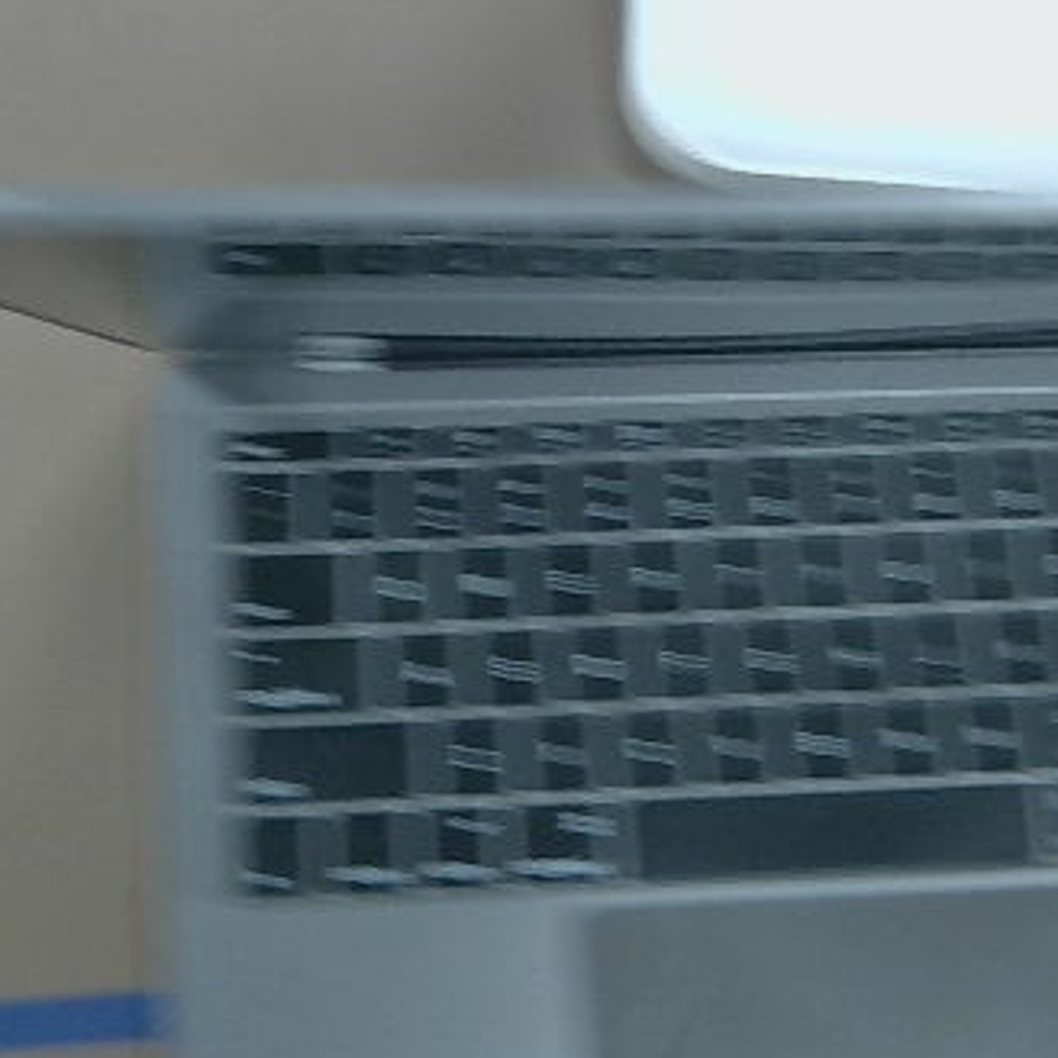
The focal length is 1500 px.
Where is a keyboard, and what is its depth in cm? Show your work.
Location: (543, 653)
Edge pixels: (837, 414), (851, 868)
Size in the image = sqrt((851 - 837)**2 + (868 - 414)**2) = 454 px
True size ~ 9.8 cm
Depth = focal length * true size / size in the image = 1500 * 9.8 / 454 = 32.4 cm
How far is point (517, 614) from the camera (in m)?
0.324
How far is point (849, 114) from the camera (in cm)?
34.5
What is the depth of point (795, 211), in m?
0.246
